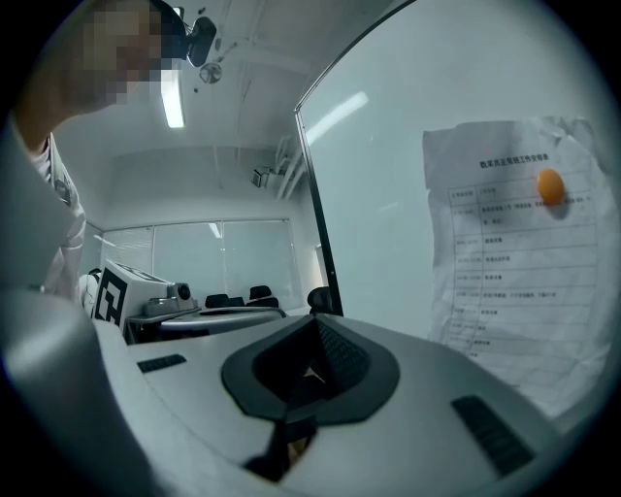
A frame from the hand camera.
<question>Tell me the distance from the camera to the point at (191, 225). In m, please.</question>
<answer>Approx. 1.87 m.</answer>
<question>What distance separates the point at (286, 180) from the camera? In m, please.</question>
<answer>Approx. 2.07 m.</answer>
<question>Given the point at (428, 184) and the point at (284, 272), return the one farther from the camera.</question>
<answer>The point at (284, 272).</answer>
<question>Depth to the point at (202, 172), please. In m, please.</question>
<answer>Approx. 2.00 m.</answer>
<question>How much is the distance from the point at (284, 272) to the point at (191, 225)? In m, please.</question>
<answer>Approx. 1.66 m.</answer>
